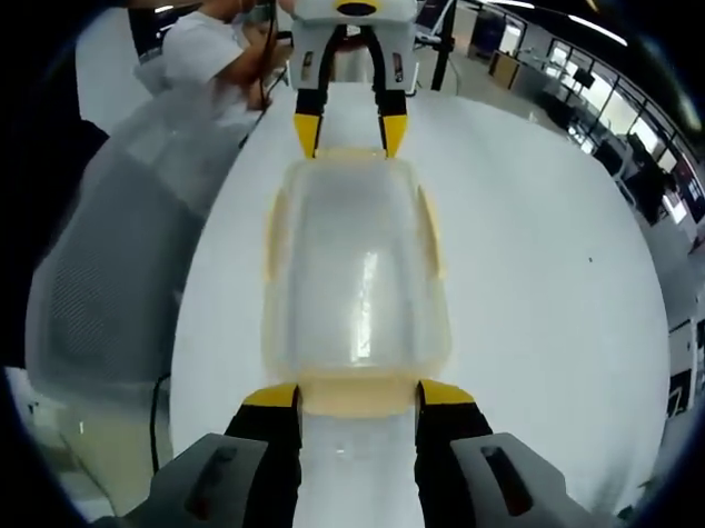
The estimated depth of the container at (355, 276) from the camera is 19.5 cm.
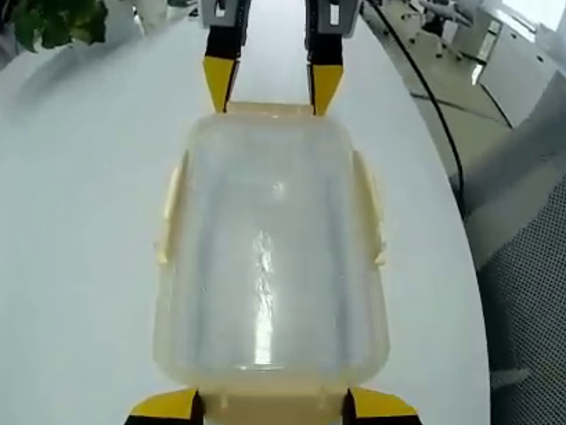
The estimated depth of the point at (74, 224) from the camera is 22.9 cm.
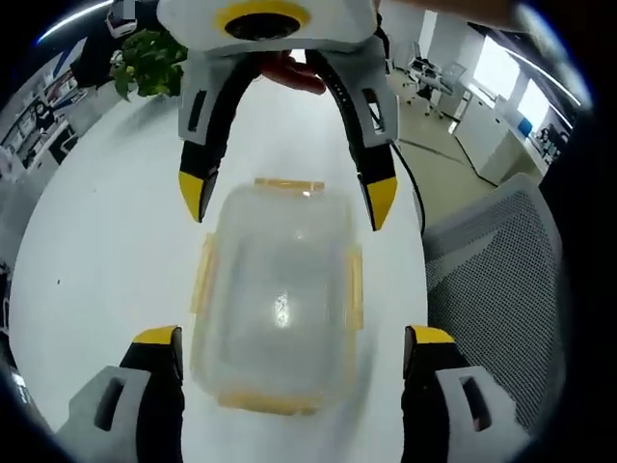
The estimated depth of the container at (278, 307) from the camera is 19.0 cm.
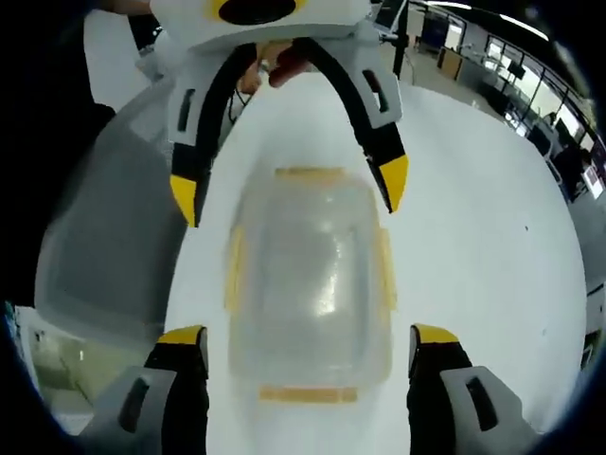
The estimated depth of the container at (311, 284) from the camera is 20.3 cm.
